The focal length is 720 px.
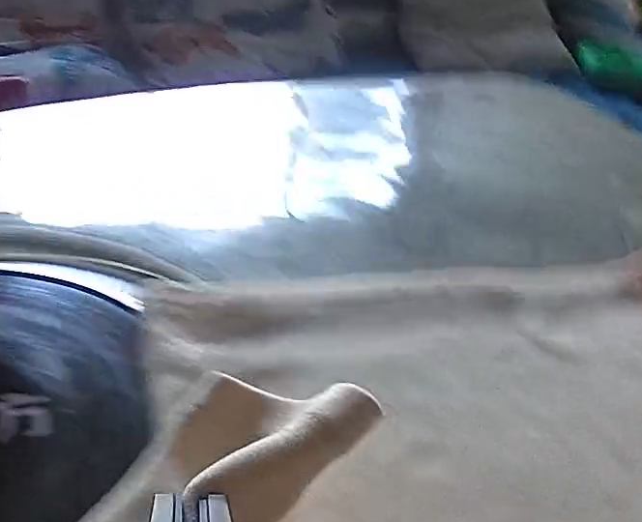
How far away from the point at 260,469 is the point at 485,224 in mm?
251

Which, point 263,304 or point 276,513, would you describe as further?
point 263,304

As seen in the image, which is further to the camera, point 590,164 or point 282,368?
point 590,164

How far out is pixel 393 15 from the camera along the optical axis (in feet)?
6.92

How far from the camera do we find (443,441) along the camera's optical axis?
0.755 feet

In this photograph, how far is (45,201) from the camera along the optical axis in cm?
36.0

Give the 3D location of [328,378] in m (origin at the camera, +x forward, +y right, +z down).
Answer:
(0.253, 0.003, 0.041)

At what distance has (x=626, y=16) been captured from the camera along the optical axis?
84.79 inches

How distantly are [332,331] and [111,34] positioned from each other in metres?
1.57

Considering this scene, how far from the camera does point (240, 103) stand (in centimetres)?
52.1

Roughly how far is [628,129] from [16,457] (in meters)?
0.59

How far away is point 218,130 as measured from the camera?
0.47 metres

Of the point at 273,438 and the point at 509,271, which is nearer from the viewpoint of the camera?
the point at 273,438

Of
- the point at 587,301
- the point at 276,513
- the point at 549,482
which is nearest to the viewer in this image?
the point at 276,513

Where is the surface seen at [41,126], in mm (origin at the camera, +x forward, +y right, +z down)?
(455, -186, -95)

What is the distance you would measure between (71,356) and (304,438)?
0.12 meters

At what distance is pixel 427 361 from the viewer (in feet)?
0.88

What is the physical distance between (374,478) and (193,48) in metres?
1.66

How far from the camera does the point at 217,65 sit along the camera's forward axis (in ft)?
5.72

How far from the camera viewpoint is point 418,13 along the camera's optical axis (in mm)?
2078

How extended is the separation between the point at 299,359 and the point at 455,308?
0.08 meters

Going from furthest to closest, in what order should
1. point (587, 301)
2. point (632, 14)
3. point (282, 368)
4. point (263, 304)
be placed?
point (632, 14), point (587, 301), point (263, 304), point (282, 368)

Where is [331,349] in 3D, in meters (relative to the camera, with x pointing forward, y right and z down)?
(0.267, 0.004, 0.033)
